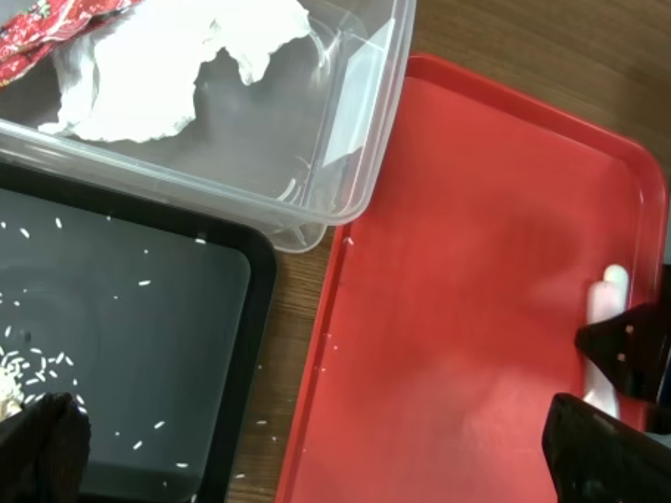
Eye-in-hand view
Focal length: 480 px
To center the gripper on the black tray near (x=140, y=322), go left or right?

left

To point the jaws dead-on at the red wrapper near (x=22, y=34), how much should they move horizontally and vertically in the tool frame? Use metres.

0.17 left and 0.06 up

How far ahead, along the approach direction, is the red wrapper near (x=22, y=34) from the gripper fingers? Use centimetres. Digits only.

23

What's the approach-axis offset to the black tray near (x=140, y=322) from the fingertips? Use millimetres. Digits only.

178

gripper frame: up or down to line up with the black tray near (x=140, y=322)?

down

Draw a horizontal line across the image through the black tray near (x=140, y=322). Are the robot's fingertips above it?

no

